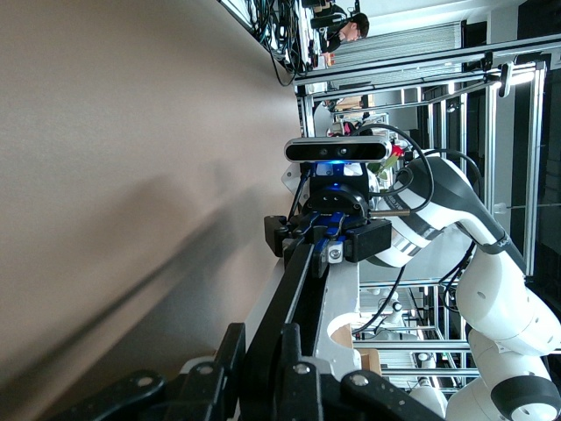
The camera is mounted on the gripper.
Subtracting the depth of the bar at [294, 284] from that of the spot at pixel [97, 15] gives 7.8 cm.
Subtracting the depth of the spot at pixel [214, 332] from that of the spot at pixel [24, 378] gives -25.7 cm.
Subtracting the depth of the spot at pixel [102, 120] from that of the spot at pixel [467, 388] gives 47.8 cm.
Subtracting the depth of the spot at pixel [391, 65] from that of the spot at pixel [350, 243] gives -99.5 cm.
